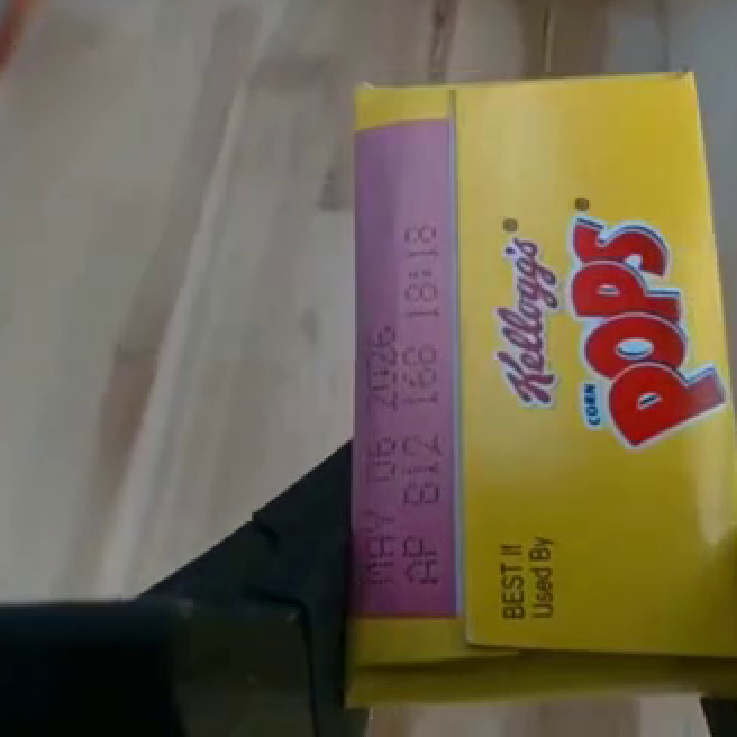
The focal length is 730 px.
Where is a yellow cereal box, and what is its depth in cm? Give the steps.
Position in the image: (551, 549)
Edges: (355, 393), (726, 384)
Apparent span = √((726 - 355)² + (393 - 384)²) = 371 px
Actual span ≈ 3.9 cm
Depth = focal length × actual span / apparent span = 730 × 3.9 / 371 = 7.7 cm
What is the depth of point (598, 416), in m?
0.075
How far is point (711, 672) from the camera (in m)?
0.069
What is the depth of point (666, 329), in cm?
7.8
